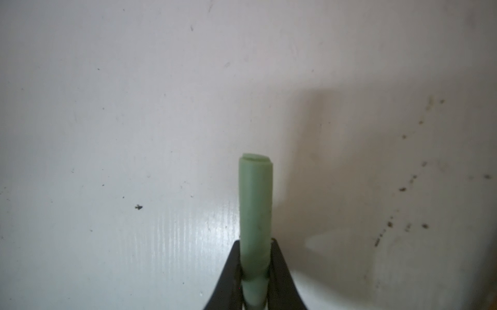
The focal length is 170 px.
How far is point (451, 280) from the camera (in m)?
0.075
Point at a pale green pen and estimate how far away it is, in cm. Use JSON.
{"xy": [254, 294], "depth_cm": 7.4}
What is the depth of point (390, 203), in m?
0.080
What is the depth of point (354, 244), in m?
0.087
